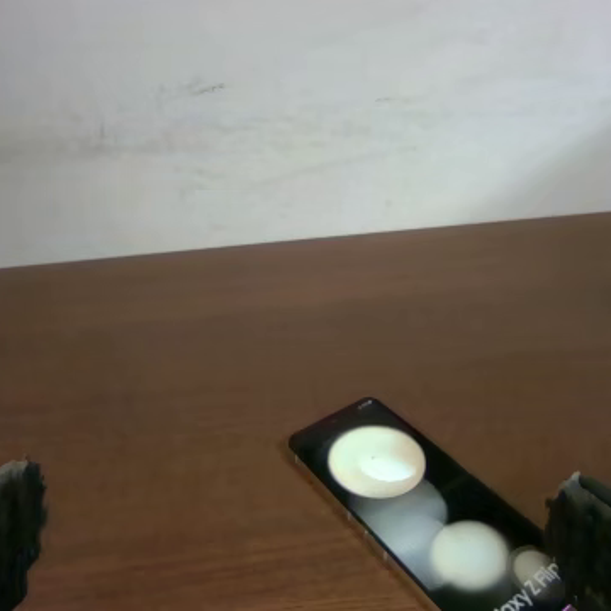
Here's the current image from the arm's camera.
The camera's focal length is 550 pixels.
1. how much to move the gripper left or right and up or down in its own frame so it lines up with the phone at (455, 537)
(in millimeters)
74 right / 151 down
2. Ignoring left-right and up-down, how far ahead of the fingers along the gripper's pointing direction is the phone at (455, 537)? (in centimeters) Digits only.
12.4
